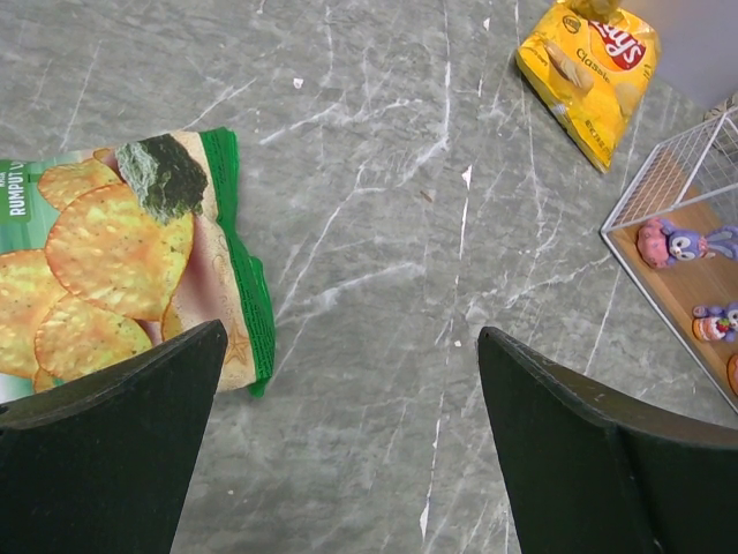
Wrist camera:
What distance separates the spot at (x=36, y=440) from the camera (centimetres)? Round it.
The spot at (x=36, y=440) sits about 7 centimetres away.
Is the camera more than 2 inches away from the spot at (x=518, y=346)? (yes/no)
yes
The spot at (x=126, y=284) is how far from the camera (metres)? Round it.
I'd say 0.21 metres.
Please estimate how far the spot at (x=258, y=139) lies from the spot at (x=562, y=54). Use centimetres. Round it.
About 36 centimetres apart.
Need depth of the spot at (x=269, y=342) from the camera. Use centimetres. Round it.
Somewhere near 26 centimetres.
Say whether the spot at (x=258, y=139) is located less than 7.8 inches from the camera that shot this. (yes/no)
no
